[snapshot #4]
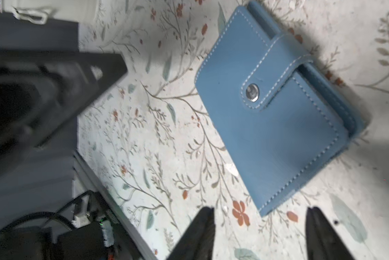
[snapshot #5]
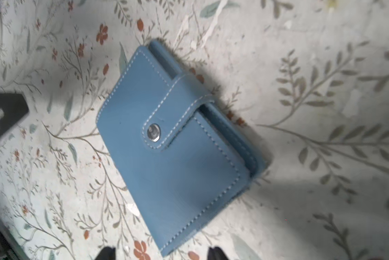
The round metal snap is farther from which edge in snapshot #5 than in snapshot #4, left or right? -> right
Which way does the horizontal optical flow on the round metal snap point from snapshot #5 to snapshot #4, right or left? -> right
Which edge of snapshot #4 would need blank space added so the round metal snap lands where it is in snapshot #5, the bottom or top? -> top
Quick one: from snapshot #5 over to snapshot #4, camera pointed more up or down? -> down
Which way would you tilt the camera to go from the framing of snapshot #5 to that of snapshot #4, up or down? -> down
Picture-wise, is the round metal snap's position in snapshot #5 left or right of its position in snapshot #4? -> left
